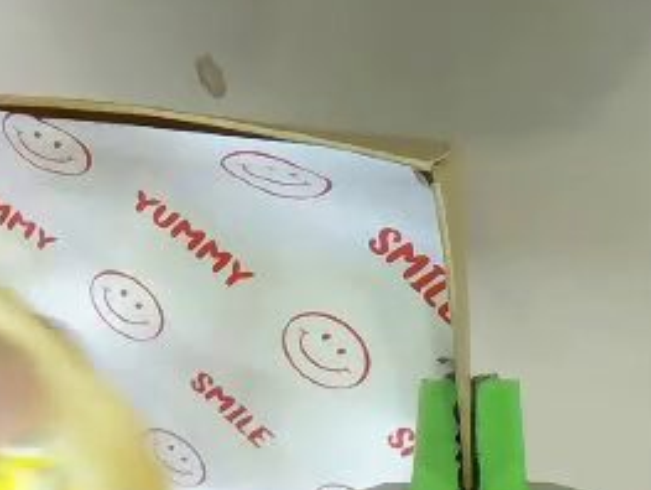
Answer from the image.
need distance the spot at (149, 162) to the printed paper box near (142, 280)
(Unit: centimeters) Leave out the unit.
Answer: 2.5
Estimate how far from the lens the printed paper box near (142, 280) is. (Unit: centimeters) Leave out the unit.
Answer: 16.9
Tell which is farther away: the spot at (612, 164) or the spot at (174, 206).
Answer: spot at (612, 164)
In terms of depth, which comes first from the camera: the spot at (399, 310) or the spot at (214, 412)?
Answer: spot at (399, 310)
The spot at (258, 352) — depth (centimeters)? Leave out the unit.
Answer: 16.9
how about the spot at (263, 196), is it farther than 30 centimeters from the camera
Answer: no
